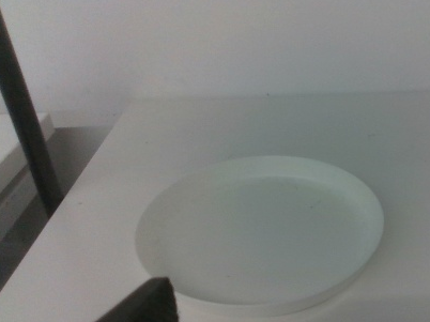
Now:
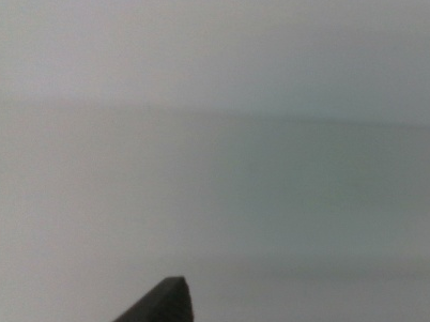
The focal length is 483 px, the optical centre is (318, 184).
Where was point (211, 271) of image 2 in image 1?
[348, 228]
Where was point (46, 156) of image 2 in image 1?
[189, 150]
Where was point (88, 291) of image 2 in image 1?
[237, 248]
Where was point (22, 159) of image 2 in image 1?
[170, 153]
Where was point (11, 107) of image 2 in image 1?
[155, 117]
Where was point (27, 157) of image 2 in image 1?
[173, 152]
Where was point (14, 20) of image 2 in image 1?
[153, 40]
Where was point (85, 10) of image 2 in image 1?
[210, 21]
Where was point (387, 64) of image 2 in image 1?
out of view
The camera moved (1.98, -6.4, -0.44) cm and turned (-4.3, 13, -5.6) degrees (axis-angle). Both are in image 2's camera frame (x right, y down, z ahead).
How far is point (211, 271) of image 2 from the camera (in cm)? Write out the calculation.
Same point in image 1: (348, 228)
Lens distortion: small
Without the rotation = (348, 228) rotated by (4.3, -13, 5.6) degrees = (235, 189)
Parallax in y = 189 − 271 = -82 px
Pixels from centre = 189 − 184 = 5 px
Depth = (focal length × move down − pixels from centre × move ahead) ÷ parallax = (483 × (-6.4) − 5 × (-0.44)) ÷ (-82) = (-3091.2 − (-2.2)) ÷ (-82) = -3089 ÷ (-82) = 37.7 cm
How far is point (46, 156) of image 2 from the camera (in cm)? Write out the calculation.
Same point in image 1: (189, 150)
Lens distortion: small
Without the rotation = (189, 150) rotated by (4.3, -13, 5.6) degrees = (66, 89)
Parallax in y = 89 − 156 = -67 px
Pixels from centre = 89 − 184 = -95 px
Depth = (focal length × move down − pixels from centre × move ahead) ÷ parallax = (483 × (-6.4) − (-95) × (-0.44)) ÷ (-67) = (-3091.2 − 41.8) ÷ (-67) = -3133 ÷ (-67) = 46.8 cm
